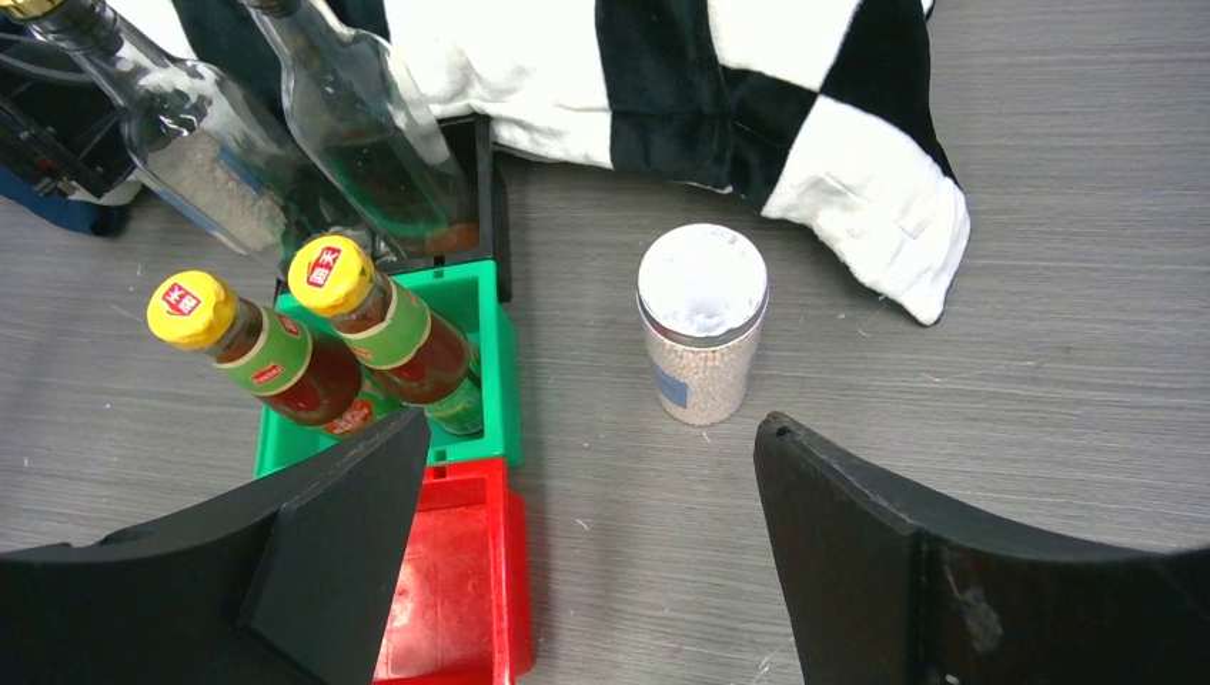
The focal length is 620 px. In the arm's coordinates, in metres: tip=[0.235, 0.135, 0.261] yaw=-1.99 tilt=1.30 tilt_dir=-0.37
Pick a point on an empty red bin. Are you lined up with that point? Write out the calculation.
Empty red bin: at (458, 601)
Where the gripper would land if lowered straight down: (659, 544)
Offset right in the picture ≈ -0.123 m
Offset up in the picture ≈ -0.031 m
Picture right, in the arm's axes = (cos(yaw), sin(yaw)) = (cos(-1.99), sin(-1.99)) = (-0.407, -0.913)
Picture up, in the arm's axes = (-sin(yaw), cos(yaw)) = (0.913, -0.407)
Move = offset right × picture right + offset up × picture up = -0.123 × (-0.407, -0.913) + (-0.031) × (0.913, -0.407) = (0.022, 0.125) m
New position = tip + move = (0.235, 0.135) + (0.022, 0.125) = (0.257, 0.260) m
Distance to move = √(0.022² + 0.125²) = 0.127 m
Lined up (within 0.02 m)? 0.127 ≥ 0.02, so no
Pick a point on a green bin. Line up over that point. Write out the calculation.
Green bin: at (491, 371)
Where the gripper would land if lowered straight down: (659, 544)
Offset right in the picture ≈ -0.083 m
Offset up in the picture ≈ 0.086 m
Picture right, in the arm's axes = (cos(yaw), sin(yaw)) = (cos(-1.99), sin(-1.99)) = (-0.407, -0.913)
Picture up, in the arm's axes = (-sin(yaw), cos(yaw)) = (0.913, -0.407)
Move = offset right × picture right + offset up × picture up = -0.083 × (-0.407, -0.913) + 0.086 × (0.913, -0.407) = (0.112, 0.041) m
New position = tip + move = (0.235, 0.135) + (0.112, 0.041) = (0.347, 0.176) m
Distance to move = √(0.112² + 0.041²) = 0.119 m
Lined up before the move (within 0.02 m)? 0.119 ≥ 0.02, so no
